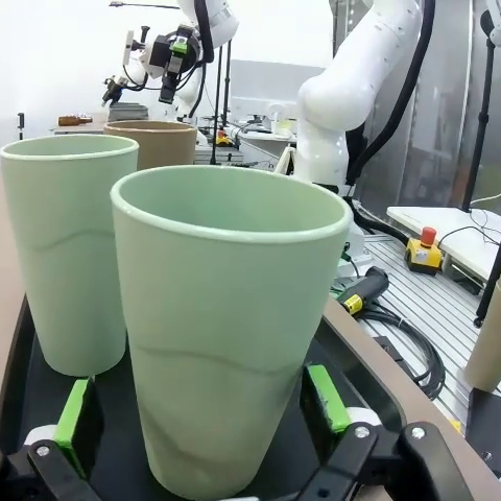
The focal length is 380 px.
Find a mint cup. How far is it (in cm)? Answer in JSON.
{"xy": [229, 251], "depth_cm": 10.1}
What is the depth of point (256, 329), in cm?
11.3
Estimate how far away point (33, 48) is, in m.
2.498
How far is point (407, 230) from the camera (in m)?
0.945
